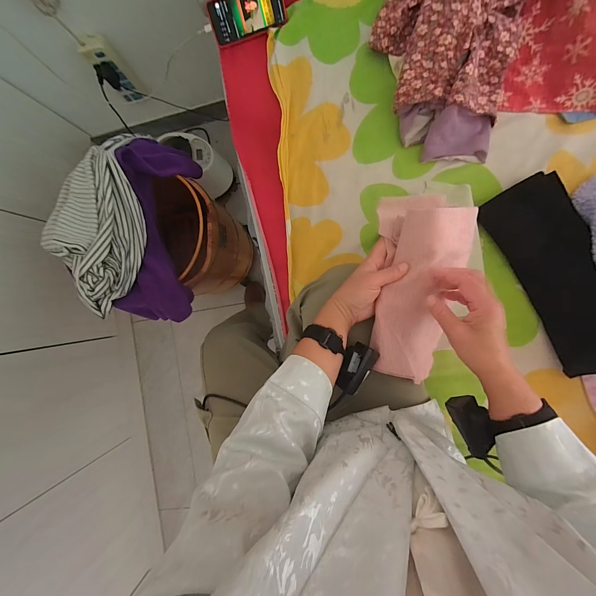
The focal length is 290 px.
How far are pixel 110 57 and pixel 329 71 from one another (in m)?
0.624

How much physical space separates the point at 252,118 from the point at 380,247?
42.0cm

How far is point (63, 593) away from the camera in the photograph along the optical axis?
860mm

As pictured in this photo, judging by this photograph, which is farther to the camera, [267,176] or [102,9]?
[102,9]

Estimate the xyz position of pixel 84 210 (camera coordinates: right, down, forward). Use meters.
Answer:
(-0.442, -0.181, 0.600)

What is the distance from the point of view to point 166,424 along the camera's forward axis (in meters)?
1.159

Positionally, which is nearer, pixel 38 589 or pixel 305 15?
pixel 305 15

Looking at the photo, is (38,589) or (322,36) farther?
(38,589)

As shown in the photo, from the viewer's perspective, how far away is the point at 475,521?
0.683ft

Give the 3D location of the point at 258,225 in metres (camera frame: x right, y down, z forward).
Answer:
(-0.084, -0.155, 0.619)

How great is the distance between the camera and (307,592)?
6.98 inches

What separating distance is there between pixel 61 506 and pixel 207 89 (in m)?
1.390

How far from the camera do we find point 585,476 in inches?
10.62

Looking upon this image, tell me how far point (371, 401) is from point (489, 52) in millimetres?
634

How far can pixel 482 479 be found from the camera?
0.865 ft

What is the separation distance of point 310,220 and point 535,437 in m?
0.478

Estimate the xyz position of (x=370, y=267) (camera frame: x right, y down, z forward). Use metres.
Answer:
(0.100, -0.042, 0.398)

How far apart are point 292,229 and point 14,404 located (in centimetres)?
88.9

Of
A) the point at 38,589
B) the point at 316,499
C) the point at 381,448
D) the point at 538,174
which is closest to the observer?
the point at 316,499

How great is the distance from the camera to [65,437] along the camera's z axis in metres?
0.920

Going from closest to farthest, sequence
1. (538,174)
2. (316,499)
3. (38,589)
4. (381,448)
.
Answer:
(316,499) → (381,448) → (538,174) → (38,589)

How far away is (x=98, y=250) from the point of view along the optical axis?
0.590 meters

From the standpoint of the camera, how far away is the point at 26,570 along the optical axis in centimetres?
78.0
